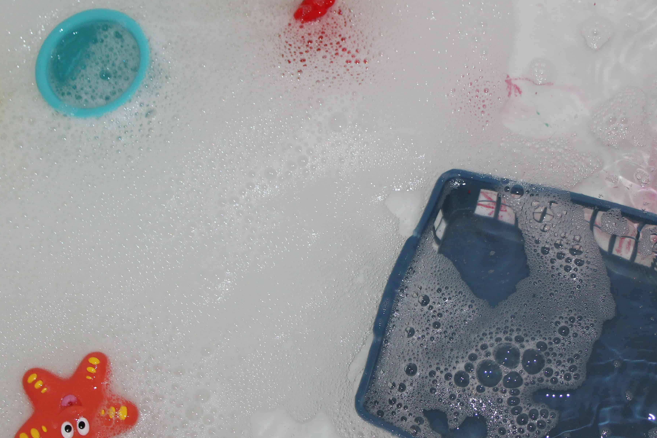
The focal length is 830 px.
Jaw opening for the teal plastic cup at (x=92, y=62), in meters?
I'd say 0.084 m.

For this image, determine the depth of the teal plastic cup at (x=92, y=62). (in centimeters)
About 57.7 cm from the camera.

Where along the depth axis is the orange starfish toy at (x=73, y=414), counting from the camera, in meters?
Approximately 0.529 m.

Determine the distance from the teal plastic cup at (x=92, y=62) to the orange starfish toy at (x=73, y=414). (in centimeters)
I'd say 23.8 cm.

